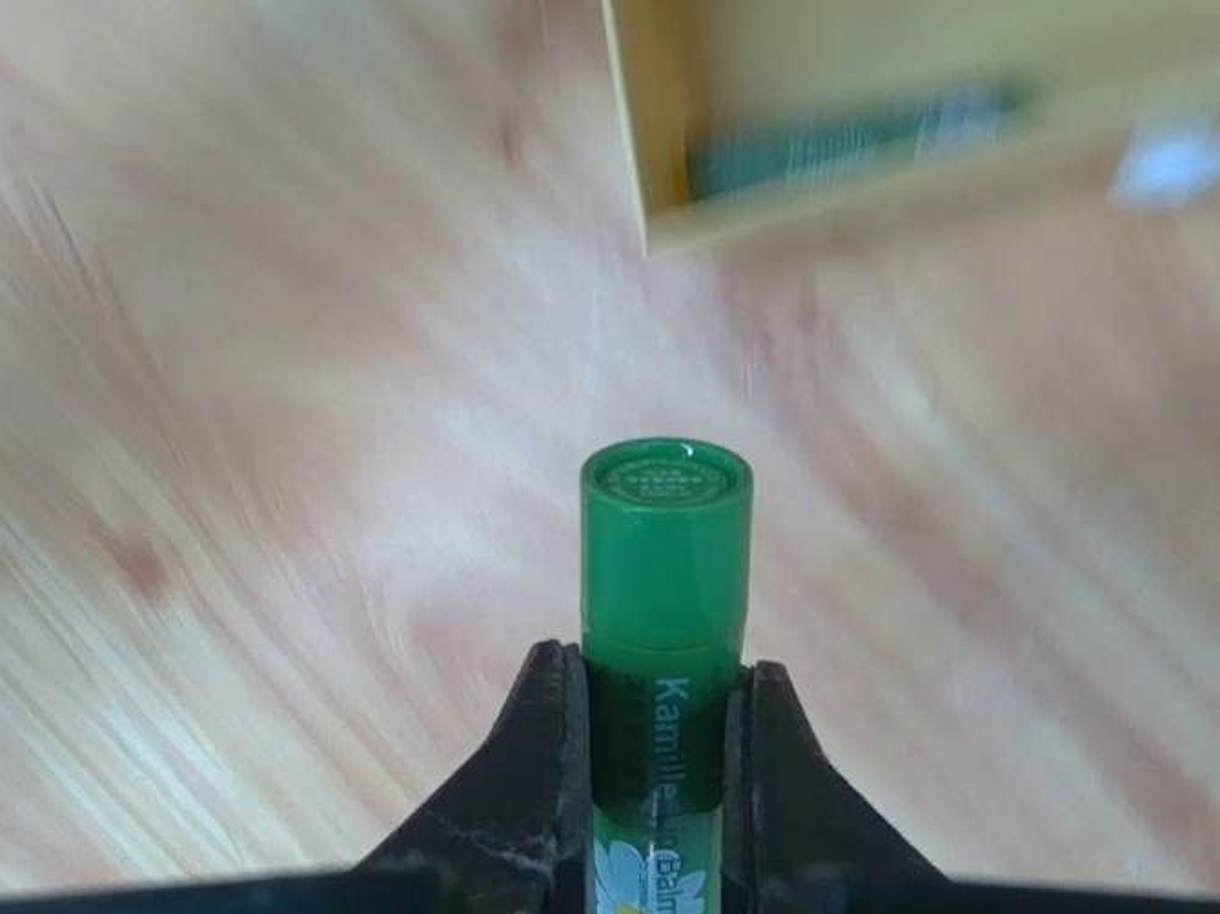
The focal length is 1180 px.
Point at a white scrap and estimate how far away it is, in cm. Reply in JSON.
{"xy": [1171, 161], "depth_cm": 24.4}
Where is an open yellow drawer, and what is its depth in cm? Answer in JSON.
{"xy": [1062, 37], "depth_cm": 24.4}
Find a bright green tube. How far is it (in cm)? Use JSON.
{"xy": [663, 583], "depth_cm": 11.9}
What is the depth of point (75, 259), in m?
0.287
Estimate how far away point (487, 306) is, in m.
0.272
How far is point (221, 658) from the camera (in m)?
0.297
